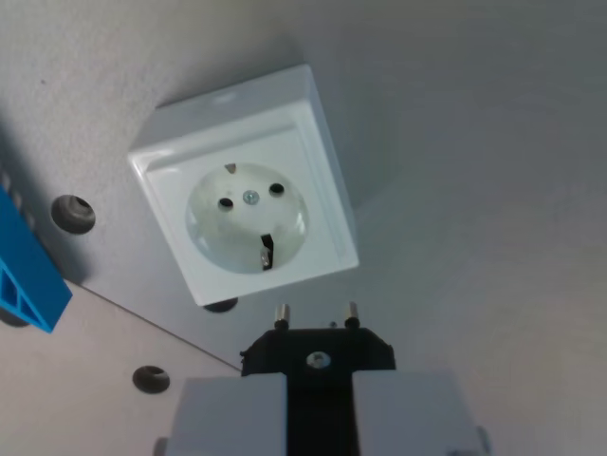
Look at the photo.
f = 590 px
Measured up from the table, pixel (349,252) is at 47 mm.
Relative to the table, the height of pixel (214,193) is 34 mm.
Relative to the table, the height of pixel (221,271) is 49 mm.
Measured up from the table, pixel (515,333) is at 0 mm.
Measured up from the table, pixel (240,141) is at 48 mm.
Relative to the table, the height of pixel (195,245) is 49 mm.
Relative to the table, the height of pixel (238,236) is 36 mm.
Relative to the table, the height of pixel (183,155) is 48 mm.
